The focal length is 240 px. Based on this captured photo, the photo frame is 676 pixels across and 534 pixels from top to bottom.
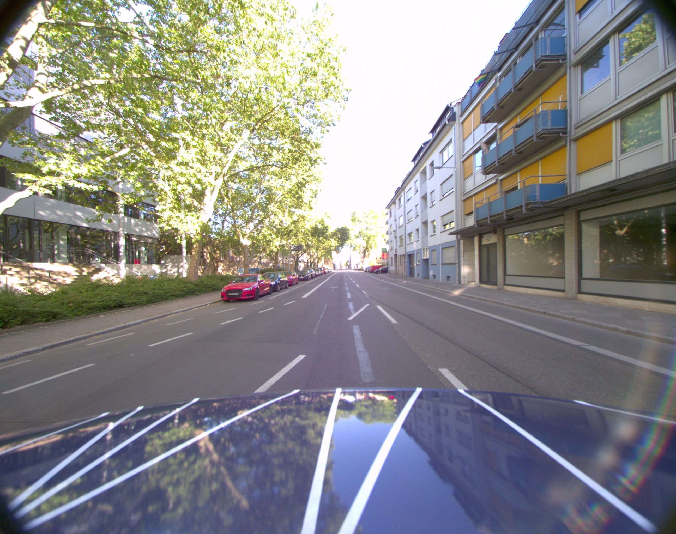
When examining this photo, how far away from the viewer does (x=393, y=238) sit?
4074 cm

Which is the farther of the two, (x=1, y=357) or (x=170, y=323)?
(x=170, y=323)

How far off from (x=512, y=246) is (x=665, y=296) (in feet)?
21.7

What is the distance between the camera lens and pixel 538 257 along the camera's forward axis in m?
12.8

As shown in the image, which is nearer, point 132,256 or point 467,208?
point 467,208

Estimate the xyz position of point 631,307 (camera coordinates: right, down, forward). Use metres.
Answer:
(8.86, 1.14, 7.20)

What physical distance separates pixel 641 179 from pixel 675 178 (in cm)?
52

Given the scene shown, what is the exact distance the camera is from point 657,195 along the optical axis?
6568mm

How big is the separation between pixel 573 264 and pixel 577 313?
2.44 metres

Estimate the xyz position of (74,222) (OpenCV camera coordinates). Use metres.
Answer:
(-21.31, -3.80, 19.08)

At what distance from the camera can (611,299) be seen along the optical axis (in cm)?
775

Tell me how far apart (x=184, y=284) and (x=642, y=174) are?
19.6 meters

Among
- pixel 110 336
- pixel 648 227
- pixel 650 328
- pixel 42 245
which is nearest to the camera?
pixel 650 328

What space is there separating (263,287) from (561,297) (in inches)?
547

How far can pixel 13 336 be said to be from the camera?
244 inches

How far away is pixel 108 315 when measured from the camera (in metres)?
8.79

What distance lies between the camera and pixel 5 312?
20.5 ft

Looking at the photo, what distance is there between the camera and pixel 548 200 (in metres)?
9.02

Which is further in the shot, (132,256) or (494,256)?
(132,256)

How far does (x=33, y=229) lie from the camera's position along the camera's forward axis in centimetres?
1674

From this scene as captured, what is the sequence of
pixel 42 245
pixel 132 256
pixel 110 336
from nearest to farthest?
1. pixel 110 336
2. pixel 42 245
3. pixel 132 256

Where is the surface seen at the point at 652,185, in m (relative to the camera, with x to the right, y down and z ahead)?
(8.19, -2.21, 6.21)

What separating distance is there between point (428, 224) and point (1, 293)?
2587 centimetres
